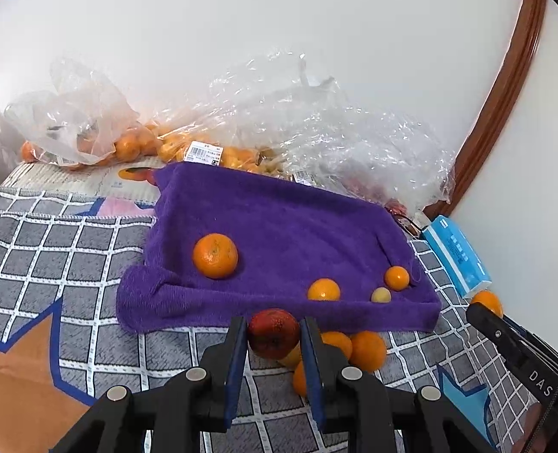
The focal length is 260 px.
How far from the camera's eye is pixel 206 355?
0.084 m

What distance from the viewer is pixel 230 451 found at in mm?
124

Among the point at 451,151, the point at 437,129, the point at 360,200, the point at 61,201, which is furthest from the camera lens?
the point at 451,151

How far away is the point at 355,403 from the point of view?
0.062m

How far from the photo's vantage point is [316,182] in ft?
1.357

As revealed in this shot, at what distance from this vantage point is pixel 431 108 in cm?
50.5

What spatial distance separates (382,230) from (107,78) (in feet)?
1.515

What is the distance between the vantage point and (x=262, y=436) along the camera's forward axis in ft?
0.462

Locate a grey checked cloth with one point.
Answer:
[43,259]

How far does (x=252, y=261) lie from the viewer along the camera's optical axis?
0.895 feet

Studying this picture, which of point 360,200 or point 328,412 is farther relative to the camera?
point 360,200

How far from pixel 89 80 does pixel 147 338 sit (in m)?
0.274

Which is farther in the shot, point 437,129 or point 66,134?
point 437,129

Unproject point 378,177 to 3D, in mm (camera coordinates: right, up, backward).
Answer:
(165, 85, -413)

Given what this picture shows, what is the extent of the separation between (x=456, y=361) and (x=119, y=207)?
461mm

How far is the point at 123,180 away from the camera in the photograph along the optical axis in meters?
0.306

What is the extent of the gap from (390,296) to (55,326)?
0.336 meters

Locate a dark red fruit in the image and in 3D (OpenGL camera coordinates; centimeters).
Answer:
[273, 333], at (-0.2, -4.7, -11.0)

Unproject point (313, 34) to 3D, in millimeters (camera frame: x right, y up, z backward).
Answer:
(62, 344, -375)
